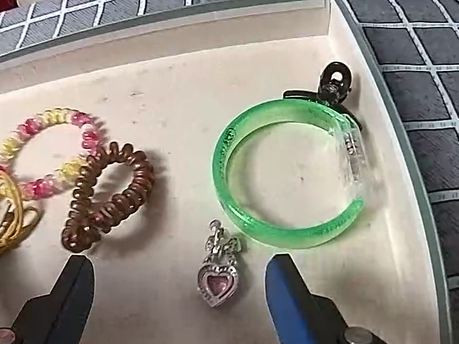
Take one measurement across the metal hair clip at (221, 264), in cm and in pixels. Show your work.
Physical span ≈ 3.1 cm
Endpoints: (211, 306), (228, 236)
Apparent span = √((228 - 211)² + (306 - 236)²) = 72 px
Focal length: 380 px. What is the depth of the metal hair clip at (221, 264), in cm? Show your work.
Depth = focal length × physical span / apparent span = 380 × 3.1 / 72 = 16.4 cm
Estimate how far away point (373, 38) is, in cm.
21.4
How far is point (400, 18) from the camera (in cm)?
21.9
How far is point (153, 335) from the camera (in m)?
0.153
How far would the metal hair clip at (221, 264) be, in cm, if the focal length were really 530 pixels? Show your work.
Depth = focal length × physical span / apparent span = 530 × 3.1 / 72 = 22.8 cm
